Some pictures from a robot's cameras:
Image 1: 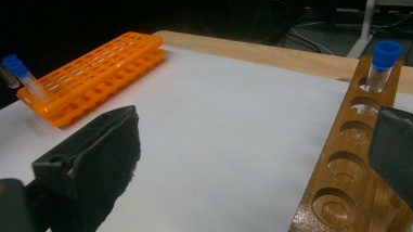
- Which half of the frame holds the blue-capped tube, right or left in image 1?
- left
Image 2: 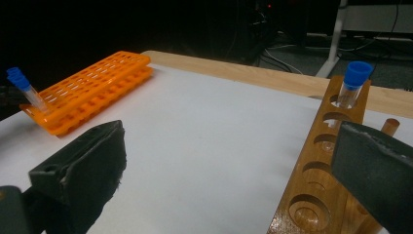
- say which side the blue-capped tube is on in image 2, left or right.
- left
